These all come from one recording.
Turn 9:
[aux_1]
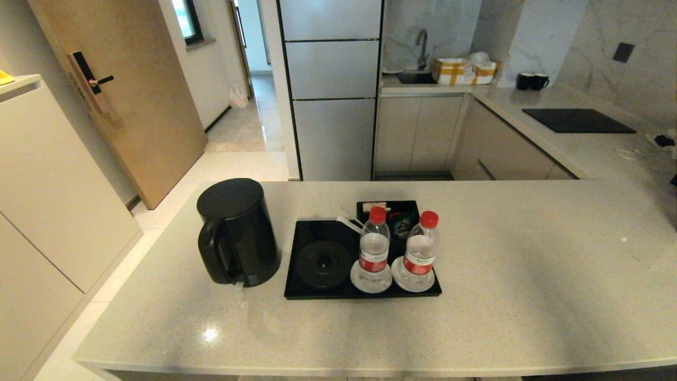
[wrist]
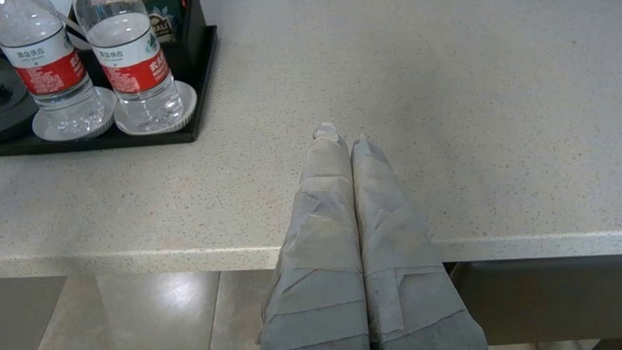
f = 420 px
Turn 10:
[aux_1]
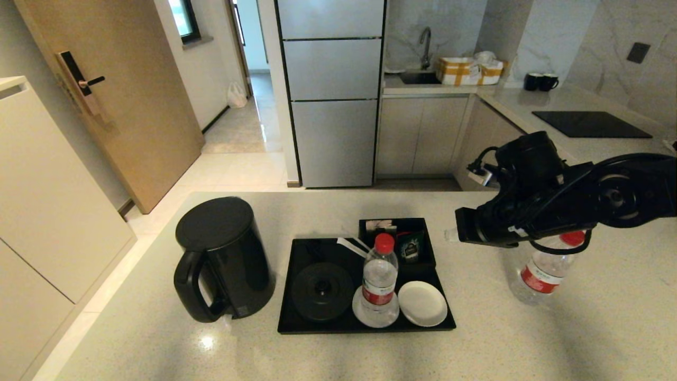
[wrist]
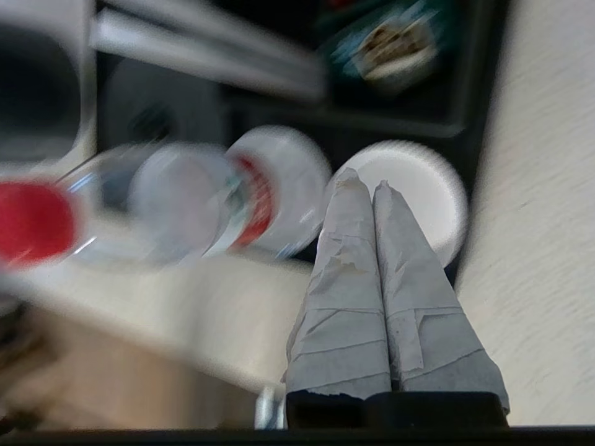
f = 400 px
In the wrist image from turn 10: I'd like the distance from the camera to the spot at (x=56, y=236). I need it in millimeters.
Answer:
179 millimetres
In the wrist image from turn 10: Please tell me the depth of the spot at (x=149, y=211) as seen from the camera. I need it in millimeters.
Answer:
214 millimetres
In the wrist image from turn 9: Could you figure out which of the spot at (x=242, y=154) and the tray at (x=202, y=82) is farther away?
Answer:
The tray at (x=202, y=82)
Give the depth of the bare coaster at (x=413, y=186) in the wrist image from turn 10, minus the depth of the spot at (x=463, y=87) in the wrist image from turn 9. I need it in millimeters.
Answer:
-237 millimetres
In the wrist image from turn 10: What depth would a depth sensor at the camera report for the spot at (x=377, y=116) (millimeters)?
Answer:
259 millimetres
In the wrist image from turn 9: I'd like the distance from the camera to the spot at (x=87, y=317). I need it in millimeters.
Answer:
1205 millimetres
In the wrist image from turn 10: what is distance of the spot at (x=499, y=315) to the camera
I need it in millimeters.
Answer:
273 millimetres
